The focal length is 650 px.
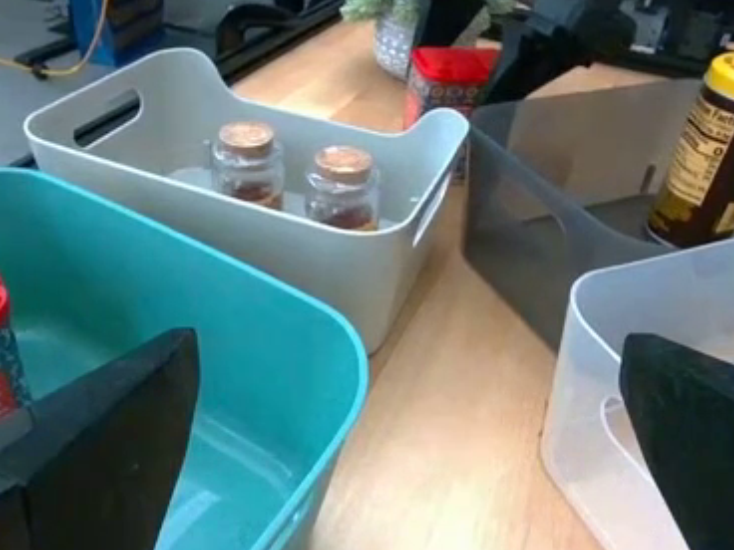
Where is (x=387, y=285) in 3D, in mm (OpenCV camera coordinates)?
(8, 4, 279)

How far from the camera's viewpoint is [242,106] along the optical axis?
15.52 inches

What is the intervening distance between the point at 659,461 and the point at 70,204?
0.239 meters

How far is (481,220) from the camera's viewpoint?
352 mm

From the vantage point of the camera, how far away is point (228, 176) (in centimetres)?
34.6

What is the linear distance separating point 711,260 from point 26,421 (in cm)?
26.8

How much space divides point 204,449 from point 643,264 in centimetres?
18.6

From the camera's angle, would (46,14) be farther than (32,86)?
Yes

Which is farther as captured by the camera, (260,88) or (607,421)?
(260,88)

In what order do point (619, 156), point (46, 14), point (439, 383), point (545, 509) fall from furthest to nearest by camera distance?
point (46, 14) > point (619, 156) > point (439, 383) > point (545, 509)

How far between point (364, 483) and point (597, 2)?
10.23 inches

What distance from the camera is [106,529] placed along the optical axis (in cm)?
7.6

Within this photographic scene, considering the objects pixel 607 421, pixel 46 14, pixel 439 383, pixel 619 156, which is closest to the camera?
pixel 607 421

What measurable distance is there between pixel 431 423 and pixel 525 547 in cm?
6.3

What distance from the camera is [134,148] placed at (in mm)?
377

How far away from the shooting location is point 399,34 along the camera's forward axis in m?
0.548

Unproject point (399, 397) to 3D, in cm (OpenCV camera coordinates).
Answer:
(1.4, 5.5, 29.5)

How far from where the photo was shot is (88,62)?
8.868 feet

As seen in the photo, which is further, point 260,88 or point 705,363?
point 260,88

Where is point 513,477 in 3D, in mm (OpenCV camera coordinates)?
(59, 82, 268)

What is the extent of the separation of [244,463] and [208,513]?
0.94 inches

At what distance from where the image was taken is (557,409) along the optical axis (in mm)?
253

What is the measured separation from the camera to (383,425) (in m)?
0.282
